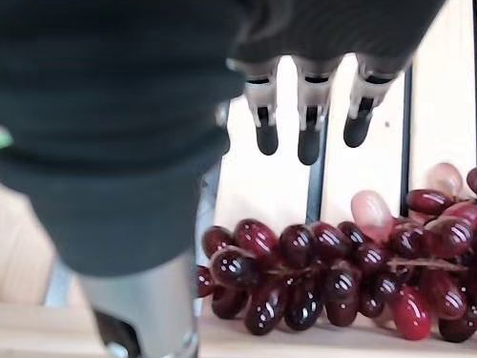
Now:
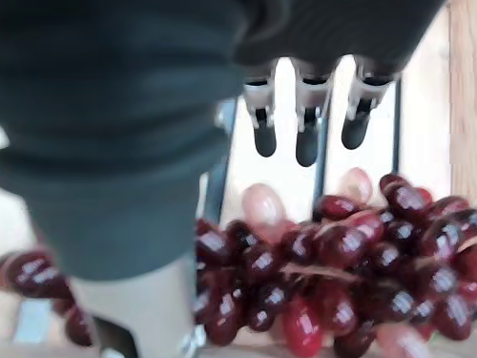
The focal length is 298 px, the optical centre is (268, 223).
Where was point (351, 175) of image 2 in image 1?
[439, 170]
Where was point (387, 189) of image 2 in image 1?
out of view
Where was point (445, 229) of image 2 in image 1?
out of view
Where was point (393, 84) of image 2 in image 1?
[472, 75]
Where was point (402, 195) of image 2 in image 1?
out of view
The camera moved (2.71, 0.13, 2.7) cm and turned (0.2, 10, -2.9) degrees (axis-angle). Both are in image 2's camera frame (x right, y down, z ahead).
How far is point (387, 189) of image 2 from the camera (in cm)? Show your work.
In image 1: out of view, so can't triangulate
Depth by eye ≈ 18.1 cm
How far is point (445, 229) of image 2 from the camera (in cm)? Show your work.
In image 1: out of view, so can't triangulate
Depth by eye ≈ 14.7 cm
